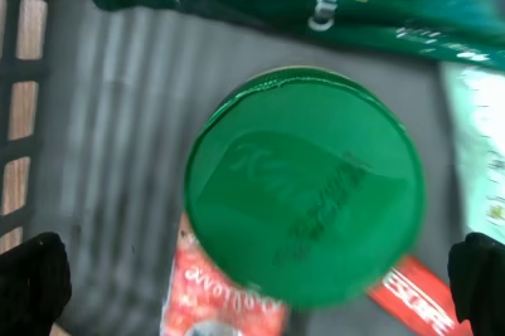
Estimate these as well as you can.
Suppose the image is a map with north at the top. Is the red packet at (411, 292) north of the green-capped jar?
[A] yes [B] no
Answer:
B
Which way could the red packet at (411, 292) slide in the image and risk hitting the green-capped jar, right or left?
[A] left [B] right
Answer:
A
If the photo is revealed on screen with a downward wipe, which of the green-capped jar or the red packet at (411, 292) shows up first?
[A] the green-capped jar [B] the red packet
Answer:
A
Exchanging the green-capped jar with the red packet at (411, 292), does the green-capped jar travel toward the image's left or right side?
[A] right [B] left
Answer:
A
